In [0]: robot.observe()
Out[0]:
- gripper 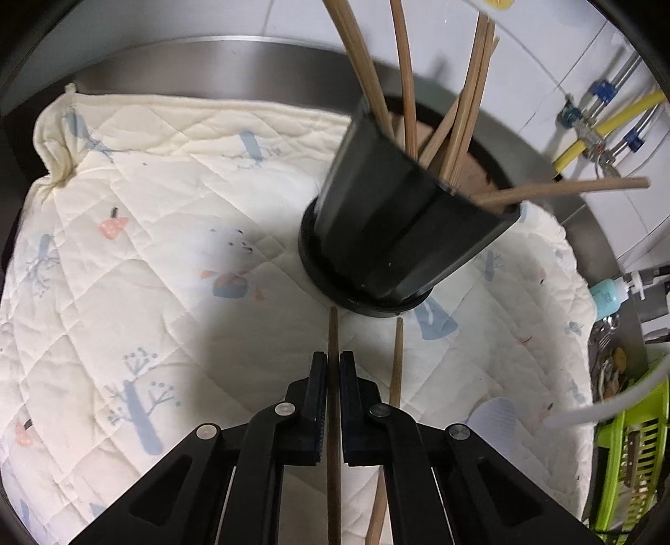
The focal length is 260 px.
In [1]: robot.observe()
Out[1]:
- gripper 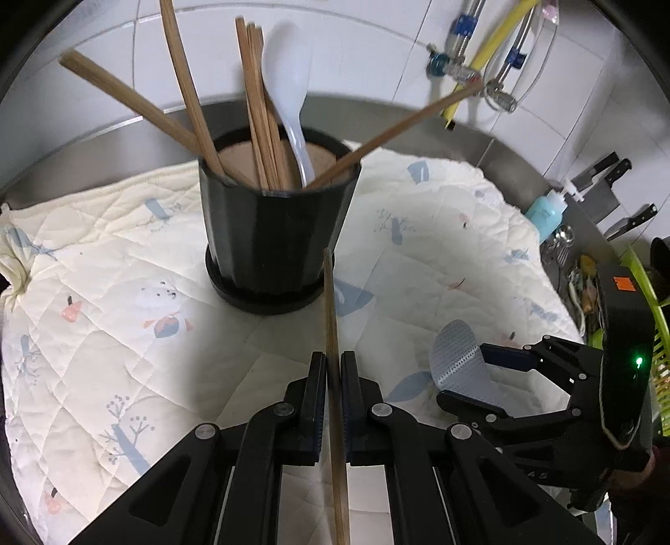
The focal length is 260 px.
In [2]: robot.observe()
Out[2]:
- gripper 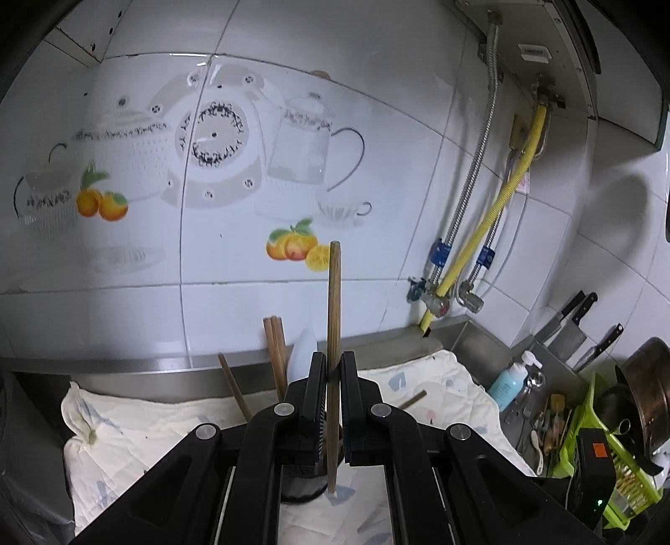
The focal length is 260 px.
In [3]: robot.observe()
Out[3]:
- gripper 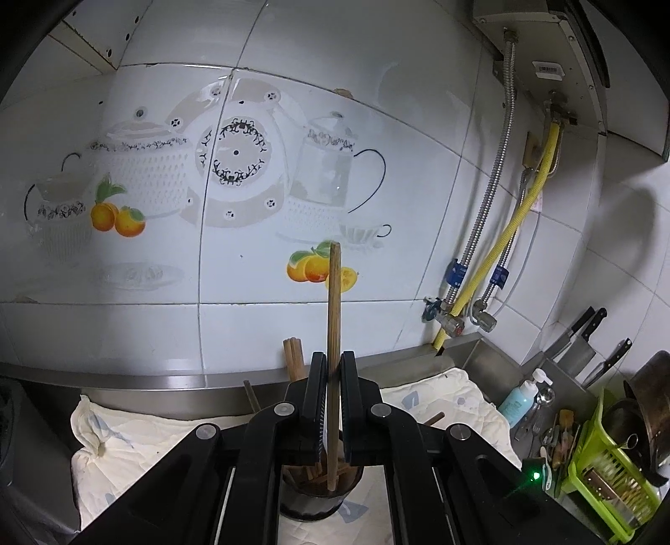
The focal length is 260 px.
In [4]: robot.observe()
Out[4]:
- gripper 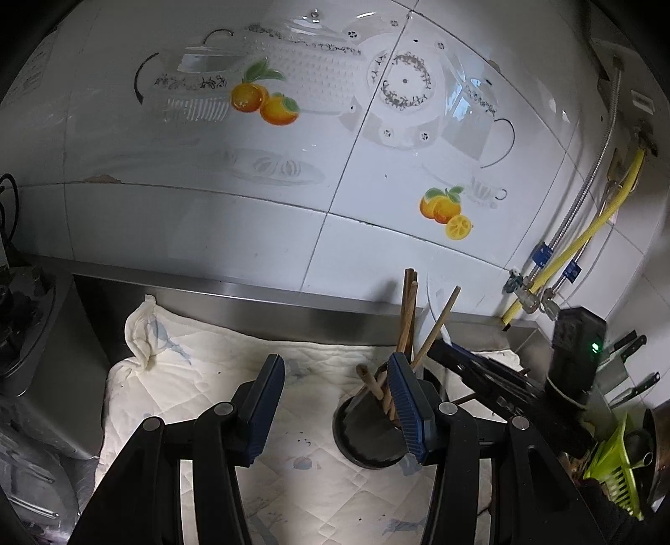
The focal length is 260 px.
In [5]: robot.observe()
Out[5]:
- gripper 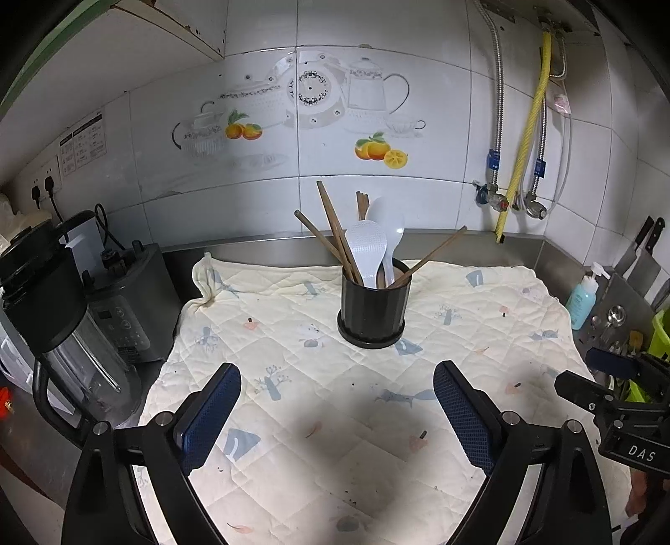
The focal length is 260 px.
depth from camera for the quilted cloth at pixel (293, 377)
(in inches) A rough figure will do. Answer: 14
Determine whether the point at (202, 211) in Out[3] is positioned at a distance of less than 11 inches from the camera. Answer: yes
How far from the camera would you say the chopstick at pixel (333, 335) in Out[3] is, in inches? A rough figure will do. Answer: 5
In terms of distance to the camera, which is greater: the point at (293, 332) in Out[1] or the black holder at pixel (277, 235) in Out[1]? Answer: point at (293, 332) in Out[1]
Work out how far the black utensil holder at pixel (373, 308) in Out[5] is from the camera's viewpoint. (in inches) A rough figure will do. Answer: 14
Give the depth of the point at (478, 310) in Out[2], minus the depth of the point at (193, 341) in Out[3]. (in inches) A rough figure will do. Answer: 8
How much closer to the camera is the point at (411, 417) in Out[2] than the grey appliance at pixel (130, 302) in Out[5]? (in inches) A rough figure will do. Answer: 8
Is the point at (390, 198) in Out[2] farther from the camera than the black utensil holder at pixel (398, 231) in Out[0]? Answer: yes
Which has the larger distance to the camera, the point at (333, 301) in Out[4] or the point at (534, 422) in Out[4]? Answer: point at (333, 301) in Out[4]
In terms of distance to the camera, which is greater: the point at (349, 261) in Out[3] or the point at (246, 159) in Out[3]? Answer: point at (349, 261) in Out[3]
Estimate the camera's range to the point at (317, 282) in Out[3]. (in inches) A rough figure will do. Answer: 13
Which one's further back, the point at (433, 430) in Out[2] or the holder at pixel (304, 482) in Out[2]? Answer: holder at pixel (304, 482) in Out[2]
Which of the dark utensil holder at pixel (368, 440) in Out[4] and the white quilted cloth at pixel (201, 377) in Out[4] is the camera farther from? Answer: white quilted cloth
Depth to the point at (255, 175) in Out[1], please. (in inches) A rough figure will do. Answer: 7
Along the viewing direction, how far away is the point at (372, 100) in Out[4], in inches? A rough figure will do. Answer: 8
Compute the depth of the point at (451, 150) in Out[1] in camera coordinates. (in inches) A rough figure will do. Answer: 16
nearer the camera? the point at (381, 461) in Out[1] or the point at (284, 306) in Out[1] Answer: point at (381, 461) in Out[1]
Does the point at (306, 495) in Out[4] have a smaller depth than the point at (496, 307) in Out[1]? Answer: yes
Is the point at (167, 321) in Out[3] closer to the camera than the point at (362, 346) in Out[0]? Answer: no
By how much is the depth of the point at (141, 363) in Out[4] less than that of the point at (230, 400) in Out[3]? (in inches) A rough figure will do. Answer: 3
